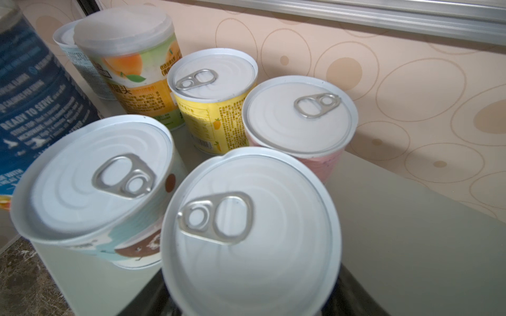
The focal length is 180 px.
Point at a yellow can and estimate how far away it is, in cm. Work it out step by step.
Position in the image: (211, 79)
Opposite edges: (181, 112), (251, 88)
Apparent size = √((251 - 181)² + (112 - 88)²) = 74 px
True size ≈ 5.9 cm
Distance from the camera = focal length × true size / apparent size = 180 × 5.9 / 74 = 14.4 cm
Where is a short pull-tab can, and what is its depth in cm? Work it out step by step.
Position in the image: (190, 78)
Opposite edges: (175, 84), (217, 73)
Apparent size = √((217 - 175)² + (84 - 73)²) = 43 px
True size ≈ 3.4 cm
Distance from the camera = focal length × true size / apparent size = 180 × 3.4 / 43 = 14.2 cm
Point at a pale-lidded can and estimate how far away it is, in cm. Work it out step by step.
Position in the image: (93, 192)
Opposite edges: (80, 252), (120, 115)
Apparent size = √((120 - 80)² + (252 - 115)²) = 143 px
True size ≈ 7.4 cm
Distance from the camera = focal length × true size / apparent size = 180 × 7.4 / 143 = 9.3 cm
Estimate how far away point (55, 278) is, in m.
0.12
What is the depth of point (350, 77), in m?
0.31
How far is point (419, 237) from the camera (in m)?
0.13
